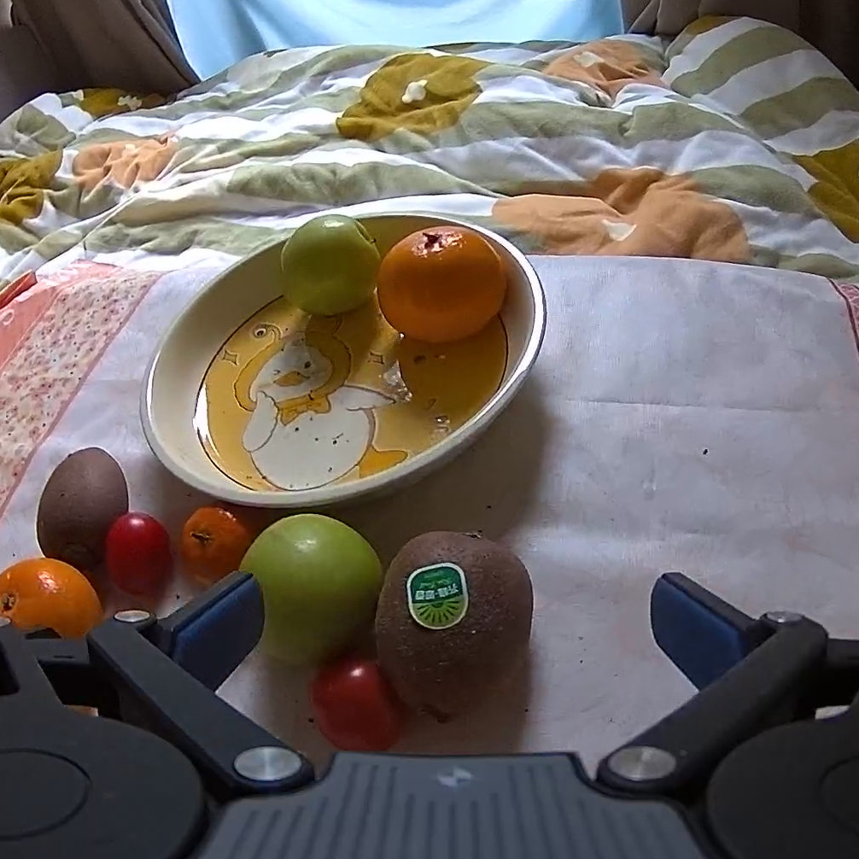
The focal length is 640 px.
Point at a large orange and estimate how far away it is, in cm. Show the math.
Position in the image: (441, 283)
Opposite edges: (377, 284), (506, 284)
Size in the image = 506 - 377 = 129 px
Actual size ~ 6.2 cm
Depth = focal length * actual size / size in the image = 640 * 6.2 / 129 = 30.8 cm
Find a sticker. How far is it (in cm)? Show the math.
Position in the image: (435, 591)
Opposite edges: (407, 601), (467, 592)
Size in the image = sqrt((467 - 407)**2 + (601 - 592)**2) = 61 px
Actual size ~ 1.9 cm
Depth = focal length * actual size / size in the image = 640 * 1.9 / 61 = 19.9 cm
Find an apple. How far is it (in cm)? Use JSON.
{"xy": [331, 260], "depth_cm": 31.7}
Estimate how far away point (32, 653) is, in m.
0.07
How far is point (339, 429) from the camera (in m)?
0.29
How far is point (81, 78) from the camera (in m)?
1.35
